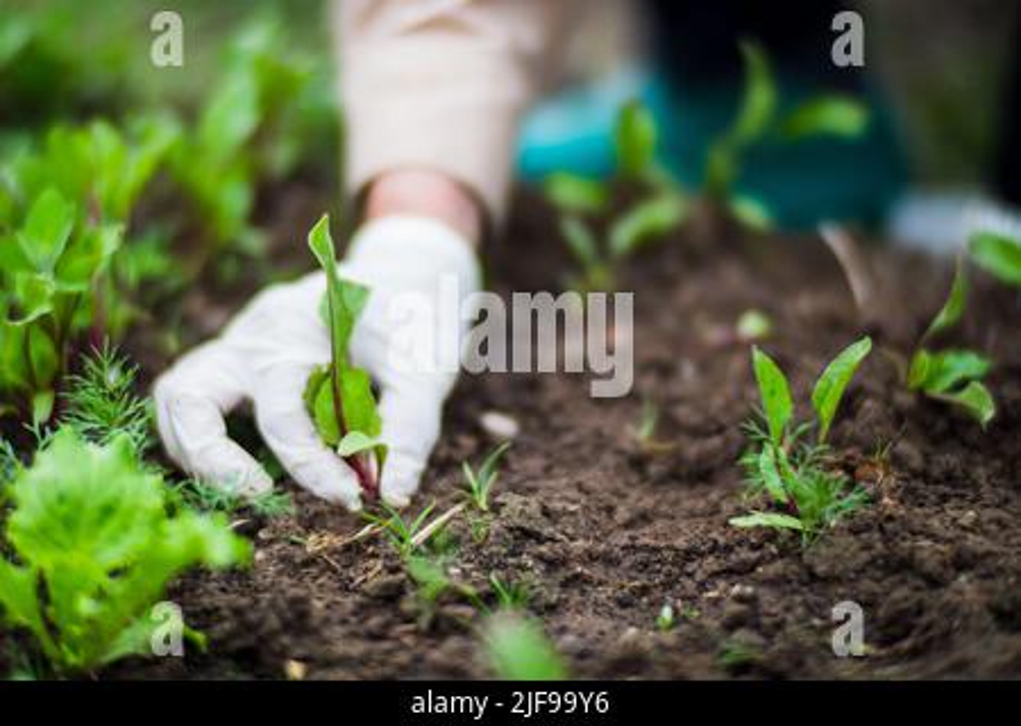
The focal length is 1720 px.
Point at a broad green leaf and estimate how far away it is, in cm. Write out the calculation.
Location: (336, 291)
Opposite edges: (321, 218), (346, 361)
Size in pixels = √((346 - 321)² + (361 - 218)²) = 145 px
Actual size ≈ 5.8 cm
Distance from the camera = focal length · actual size / size in pixels = 1720 · 5.8 / 145 = 68.8 cm
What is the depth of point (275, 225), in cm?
95.1
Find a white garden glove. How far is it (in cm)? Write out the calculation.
Location: (302, 345)
Opposite edges: (178, 463), (477, 266)
Size in pixels = √((477 - 178)² + (463 - 266)²) = 358 px
Actual size ≈ 15.4 cm
Distance from the camera = focal length · actual size / size in pixels = 1720 · 15.4 / 358 = 74.0 cm
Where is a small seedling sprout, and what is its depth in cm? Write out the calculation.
Location: (341, 377)
Opposite edges: (323, 216), (368, 497)
Size in pixels = √((368 - 323)² + (497 - 216)²) = 285 px
Actual size ≈ 11.4 cm
Distance from the camera = focal length · actual size / size in pixels = 1720 · 11.4 / 285 = 68.8 cm
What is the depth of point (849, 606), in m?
0.651
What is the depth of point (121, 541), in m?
0.605
